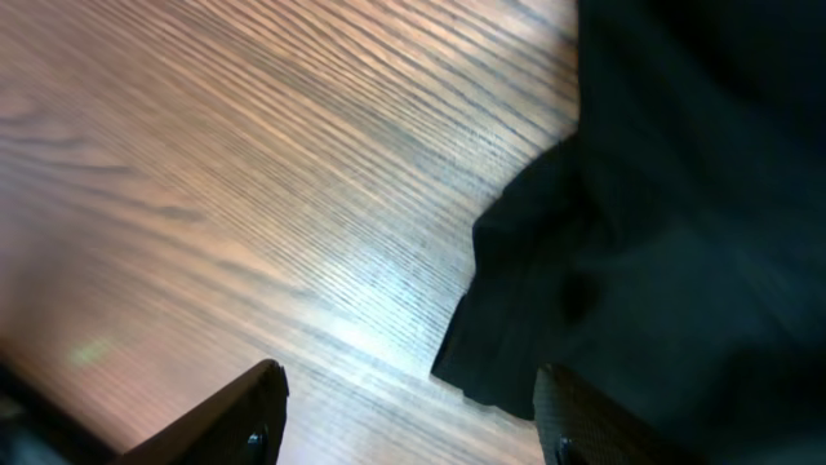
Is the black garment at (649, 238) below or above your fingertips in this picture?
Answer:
above
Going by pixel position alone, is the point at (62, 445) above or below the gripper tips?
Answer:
below
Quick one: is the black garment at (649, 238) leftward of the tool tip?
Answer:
nope
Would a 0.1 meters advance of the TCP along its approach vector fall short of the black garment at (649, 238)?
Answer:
nope
